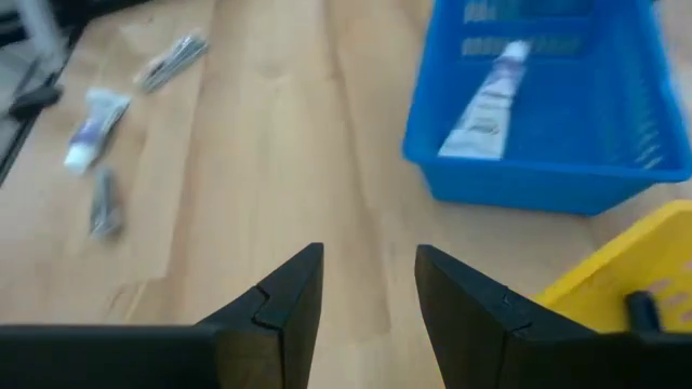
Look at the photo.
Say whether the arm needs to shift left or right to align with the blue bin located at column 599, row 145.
Right.
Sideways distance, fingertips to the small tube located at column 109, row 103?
23.4 centimetres to the left.
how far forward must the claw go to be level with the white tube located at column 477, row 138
11.7 centimetres.
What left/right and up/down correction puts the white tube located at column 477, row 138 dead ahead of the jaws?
7.1 centimetres to the right; 1.4 centimetres up.
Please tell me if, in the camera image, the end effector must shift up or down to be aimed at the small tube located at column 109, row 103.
Up.
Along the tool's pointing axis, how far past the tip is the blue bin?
10.5 centimetres.
